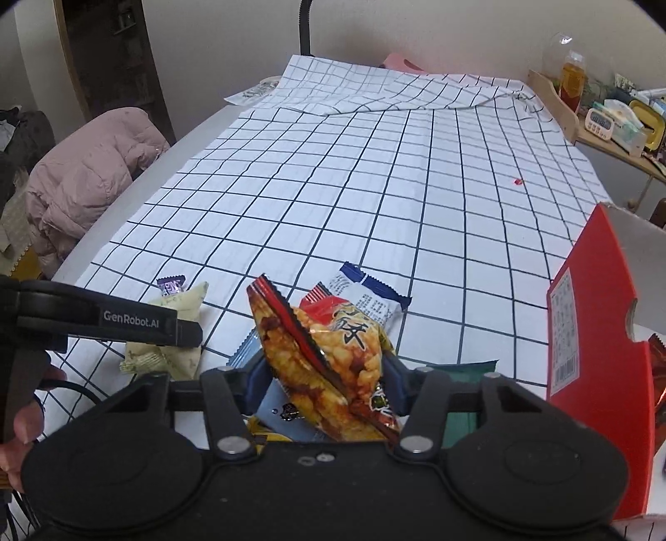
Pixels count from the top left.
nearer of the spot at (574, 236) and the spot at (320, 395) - the spot at (320, 395)
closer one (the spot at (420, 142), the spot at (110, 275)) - the spot at (110, 275)
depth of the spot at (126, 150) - 30 in
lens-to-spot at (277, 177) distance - 15 in
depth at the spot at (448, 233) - 12 in
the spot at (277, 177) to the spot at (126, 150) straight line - 29 in
